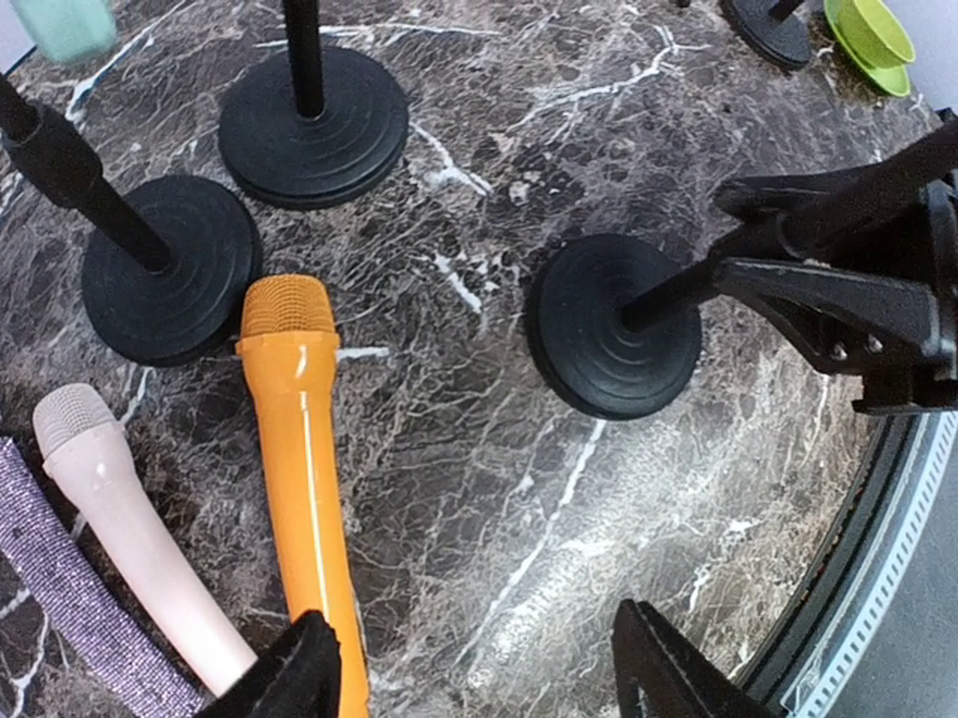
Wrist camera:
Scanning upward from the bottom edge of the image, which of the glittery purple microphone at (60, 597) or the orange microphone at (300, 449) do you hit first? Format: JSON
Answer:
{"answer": "the glittery purple microphone"}
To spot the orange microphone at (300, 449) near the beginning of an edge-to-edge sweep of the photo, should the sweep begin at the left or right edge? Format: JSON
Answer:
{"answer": "left"}
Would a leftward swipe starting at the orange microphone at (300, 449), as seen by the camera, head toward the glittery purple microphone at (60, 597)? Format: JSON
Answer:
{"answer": "yes"}
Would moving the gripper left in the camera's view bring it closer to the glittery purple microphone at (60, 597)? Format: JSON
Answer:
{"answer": "yes"}
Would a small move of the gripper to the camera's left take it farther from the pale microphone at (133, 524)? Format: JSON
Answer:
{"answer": "no"}
